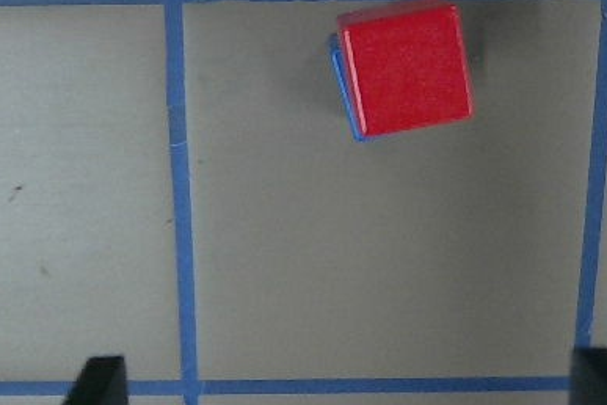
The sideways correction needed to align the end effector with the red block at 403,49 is 4 centimeters right.
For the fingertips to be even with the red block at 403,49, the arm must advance 15 centimeters.
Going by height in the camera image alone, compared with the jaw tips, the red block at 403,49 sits higher.
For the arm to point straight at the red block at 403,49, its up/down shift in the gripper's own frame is 6 centimeters up.
